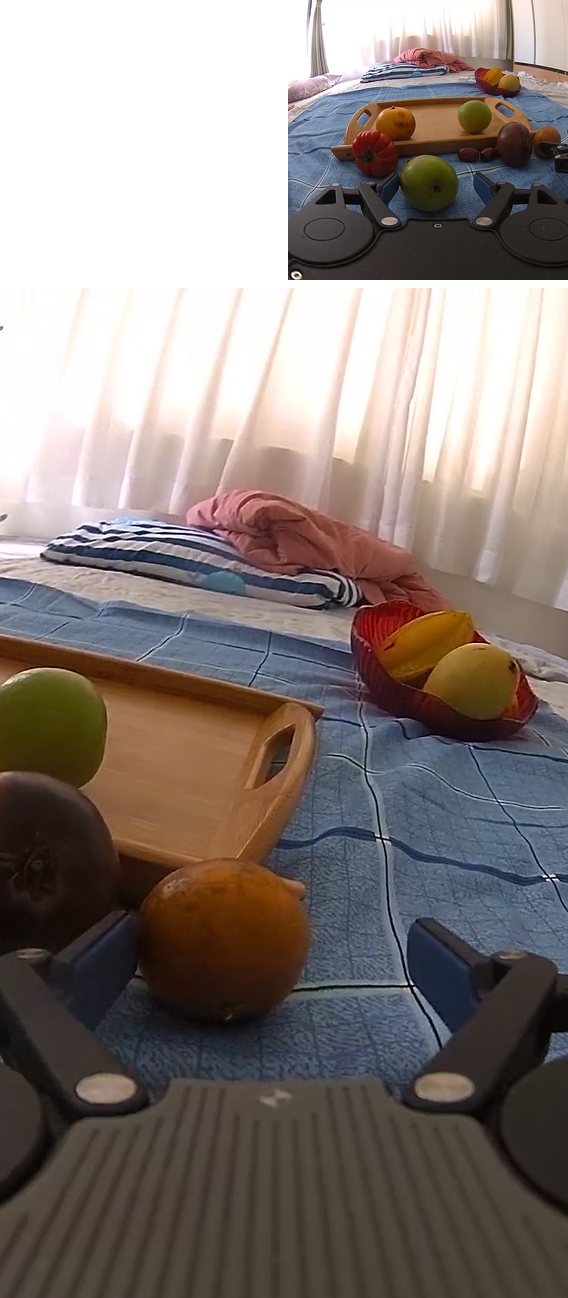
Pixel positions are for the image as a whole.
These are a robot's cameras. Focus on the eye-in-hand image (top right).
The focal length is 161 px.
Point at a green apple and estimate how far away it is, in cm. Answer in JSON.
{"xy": [474, 116], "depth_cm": 26.8}
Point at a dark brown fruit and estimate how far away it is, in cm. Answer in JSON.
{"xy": [514, 143], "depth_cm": 19.4}
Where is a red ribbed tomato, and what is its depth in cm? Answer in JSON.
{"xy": [375, 156], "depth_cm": 18.6}
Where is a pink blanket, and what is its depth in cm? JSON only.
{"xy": [430, 58], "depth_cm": 115.5}
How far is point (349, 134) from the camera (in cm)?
25.2
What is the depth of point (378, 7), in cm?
122.5
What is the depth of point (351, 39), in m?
1.327
